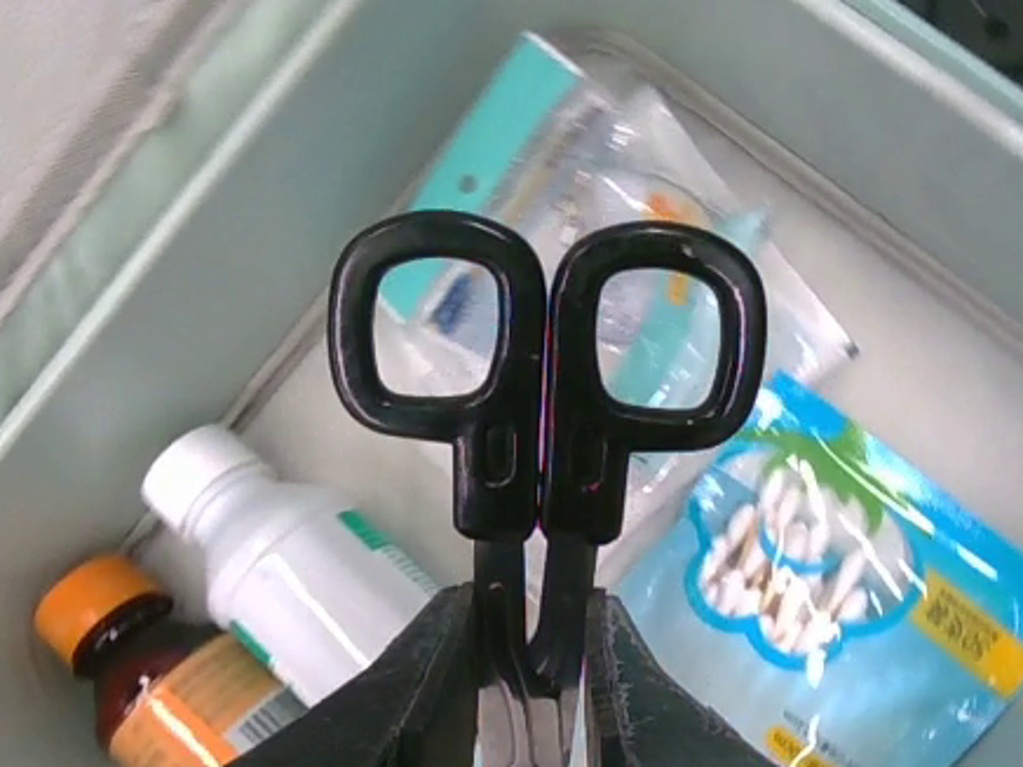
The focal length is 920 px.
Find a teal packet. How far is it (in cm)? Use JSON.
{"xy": [824, 594], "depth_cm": 22.4}
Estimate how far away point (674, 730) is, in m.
0.089
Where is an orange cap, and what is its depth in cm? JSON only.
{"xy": [109, 582], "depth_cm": 23.9}
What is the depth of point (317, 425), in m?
0.264
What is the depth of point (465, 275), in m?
0.233
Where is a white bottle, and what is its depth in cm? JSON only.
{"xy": [308, 582], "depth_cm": 21.9}
